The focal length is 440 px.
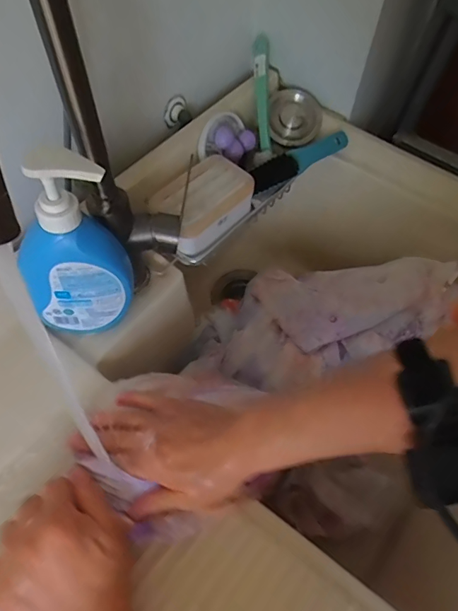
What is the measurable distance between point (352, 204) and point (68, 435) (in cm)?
50.4

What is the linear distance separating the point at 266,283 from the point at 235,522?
1.152ft

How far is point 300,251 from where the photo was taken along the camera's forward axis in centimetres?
78.0

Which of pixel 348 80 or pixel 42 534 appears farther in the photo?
pixel 348 80

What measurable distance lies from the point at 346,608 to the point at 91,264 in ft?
1.18

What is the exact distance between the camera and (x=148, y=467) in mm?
380

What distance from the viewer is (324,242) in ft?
2.45

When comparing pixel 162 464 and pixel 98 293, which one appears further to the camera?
pixel 98 293

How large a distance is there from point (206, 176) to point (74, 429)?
0.34 m

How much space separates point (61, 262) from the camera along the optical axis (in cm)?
39.7

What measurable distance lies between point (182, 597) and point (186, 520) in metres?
0.10

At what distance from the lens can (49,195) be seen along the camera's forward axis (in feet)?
1.17

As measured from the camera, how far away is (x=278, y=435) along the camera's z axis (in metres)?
0.35

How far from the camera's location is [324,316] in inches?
23.33

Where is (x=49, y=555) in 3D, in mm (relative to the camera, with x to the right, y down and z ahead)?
(-131, 182, 322)

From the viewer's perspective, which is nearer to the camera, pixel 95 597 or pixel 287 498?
pixel 95 597

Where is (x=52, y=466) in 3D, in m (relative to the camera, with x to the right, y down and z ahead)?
(-0.168, 0.153, 0.421)

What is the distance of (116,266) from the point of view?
1.400 feet

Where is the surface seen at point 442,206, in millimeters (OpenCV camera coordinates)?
(293, -135, 605)

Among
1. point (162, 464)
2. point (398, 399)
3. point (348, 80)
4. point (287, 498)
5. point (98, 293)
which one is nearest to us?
point (398, 399)

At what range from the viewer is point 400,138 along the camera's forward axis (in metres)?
0.70

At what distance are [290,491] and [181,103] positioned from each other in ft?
1.71

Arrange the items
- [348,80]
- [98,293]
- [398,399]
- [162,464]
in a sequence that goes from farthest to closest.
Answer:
[348,80] → [98,293] → [162,464] → [398,399]
